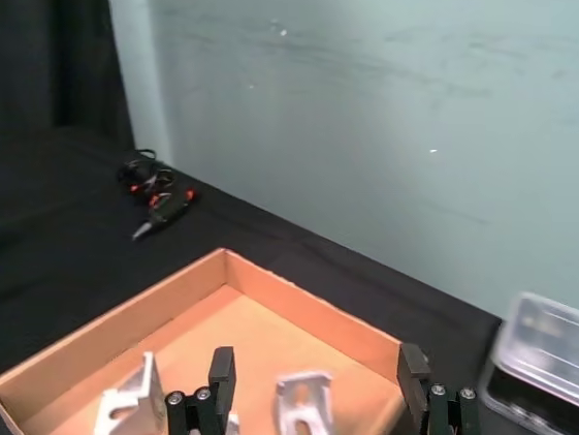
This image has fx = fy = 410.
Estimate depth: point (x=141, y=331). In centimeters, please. Approximately 32.8 centimeters
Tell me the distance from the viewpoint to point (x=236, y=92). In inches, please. Approximately 34.4 inches
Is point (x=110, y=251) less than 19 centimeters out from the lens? No
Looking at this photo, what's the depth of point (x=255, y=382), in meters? Approximately 0.303 meters
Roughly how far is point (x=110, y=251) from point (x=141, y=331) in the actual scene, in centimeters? Approximately 14.0 centimeters
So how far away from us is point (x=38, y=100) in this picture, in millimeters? Approximately 768 millimeters
